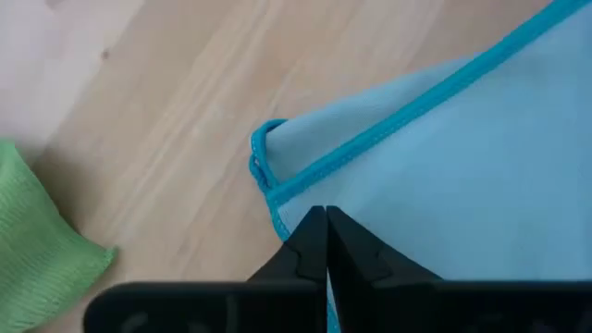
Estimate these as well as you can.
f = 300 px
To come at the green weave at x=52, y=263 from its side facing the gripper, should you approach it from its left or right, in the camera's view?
right
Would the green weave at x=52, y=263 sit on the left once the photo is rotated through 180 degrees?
no
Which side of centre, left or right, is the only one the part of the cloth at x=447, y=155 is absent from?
left
